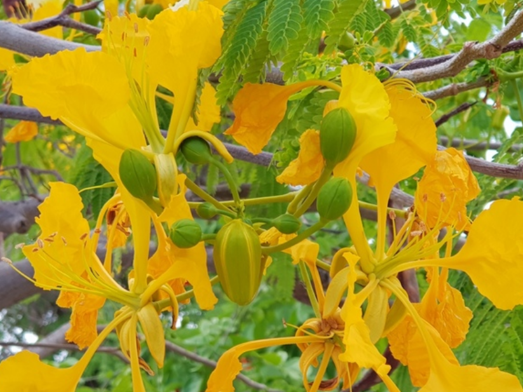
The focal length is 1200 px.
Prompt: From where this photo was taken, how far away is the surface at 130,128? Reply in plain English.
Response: Maybe 0.363 meters.

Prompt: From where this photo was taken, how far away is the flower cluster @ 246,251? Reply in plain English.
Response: Maybe 0.353 meters.

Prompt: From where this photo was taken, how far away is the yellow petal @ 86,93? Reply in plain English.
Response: Maybe 0.356 meters.

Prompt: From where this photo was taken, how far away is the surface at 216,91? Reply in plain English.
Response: Maybe 0.388 meters.

